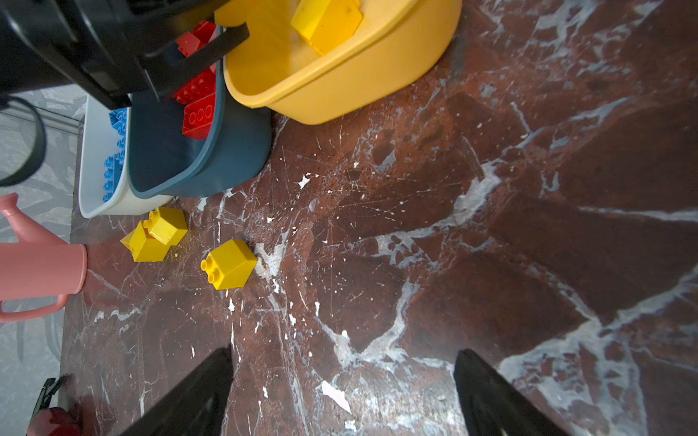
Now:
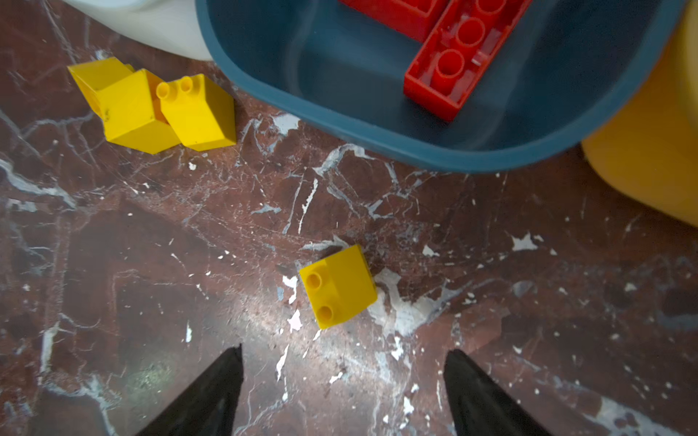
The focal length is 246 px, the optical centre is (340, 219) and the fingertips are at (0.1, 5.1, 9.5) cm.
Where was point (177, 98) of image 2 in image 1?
[152, 223]
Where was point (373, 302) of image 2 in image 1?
[256, 266]
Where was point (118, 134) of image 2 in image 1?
[137, 255]
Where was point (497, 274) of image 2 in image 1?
[299, 207]
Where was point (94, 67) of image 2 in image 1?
[129, 235]
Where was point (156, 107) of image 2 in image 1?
[146, 232]
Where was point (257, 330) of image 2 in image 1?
[218, 324]
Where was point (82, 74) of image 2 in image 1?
[125, 240]
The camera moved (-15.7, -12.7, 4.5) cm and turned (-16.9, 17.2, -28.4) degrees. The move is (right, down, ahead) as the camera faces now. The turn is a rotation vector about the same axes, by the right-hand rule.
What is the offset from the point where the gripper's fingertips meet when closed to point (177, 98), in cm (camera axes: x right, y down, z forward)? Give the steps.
Same point in image 1: (152, 223)
Lens distortion: small
With the camera's turn undone = (152, 223) rotated by (16.9, -17.2, 28.4) degrees = (16, -28)
Shift in x = 16 - 177 = -161 px
Pixels from centre = 16 - 340 = -324 px
Depth = (focal length * move right - pixels from centre * move ahead) / shift = (246 * (-15.7) - (-324) * 4.5) / (-161) = (-3862.2 - (-1458)) / (-161) = -2404.2 / (-161) = 14.9 cm
Right of the camera: about -9.9 cm
Down from the camera: about -6.9 cm
Offset = (right, down, depth) - fingertips = (-9.9, -6.9, 14.9) - (0.1, 5.1, 9.5) = (-10.0, -12.0, 5.4) cm
Between the fingers? no
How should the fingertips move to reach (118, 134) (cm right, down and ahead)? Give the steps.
Same point in image 1: (137, 255)
Lens distortion: small
With the camera's turn undone = (137, 255) rotated by (16.9, -17.2, 28.4) degrees = (-26, 5)
Shift in x = -26 - 118 = -144 px
Pixels from centre = -26 - 340 = -366 px
Depth = (focal length * move right - pixels from centre * move ahead) / shift = (246 * (-15.7) - (-366) * 4.5) / (-144) = (-3862.2 - (-1647)) / (-144) = -2215.2 / (-144) = 15.4 cm
Right of the camera: about -14.0 cm
Down from the camera: about -4.9 cm
Offset = (right, down, depth) - fingertips = (-14.0, -4.9, 15.4) - (0.1, 5.1, 9.5) = (-14.1, -10.0, 5.9) cm
Between the fingers? no
